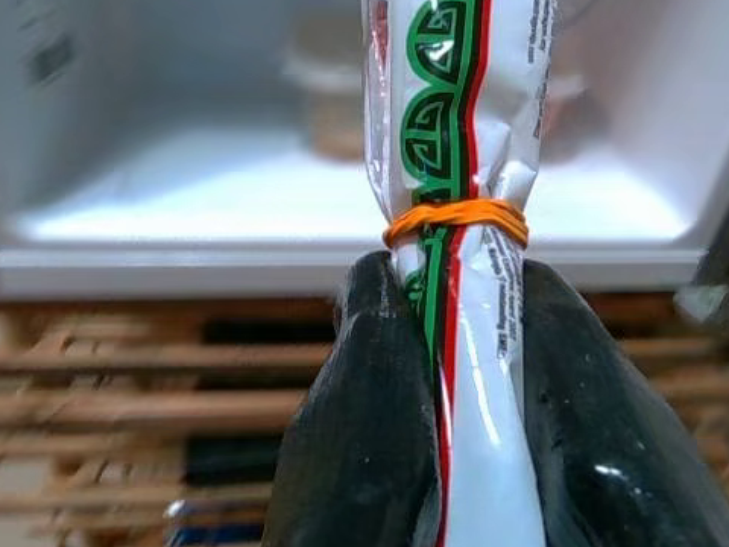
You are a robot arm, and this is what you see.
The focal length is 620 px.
(1) How much larger is the depth of the spot @ (11, 108) than that of pixel (418, 60)?
Solution: about 9.4 in
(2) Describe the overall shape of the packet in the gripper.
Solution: It is long and narrow, pinched in where the band wraps around it.
(3) Estimate the camera's range to pixel (725, 254).
Solution: about 12.3 in
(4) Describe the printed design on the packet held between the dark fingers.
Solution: It has green arches with black patterned shapes inside them, alongside black and red stripes on a white background.
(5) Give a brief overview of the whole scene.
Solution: Two dark gripper fingers hold a narrow white packet with green, black and red printing and an orange band around it. Behind it is a blurry white, open box-like space with a couple of indistinct brownish items inside. Below that are out-of-focus brown wooden slats with dark gaps between them.
(6) I need to know if the rubber-banded packet @ (459, 108) is closer than 7.6 in to the camera.
Solution: yes
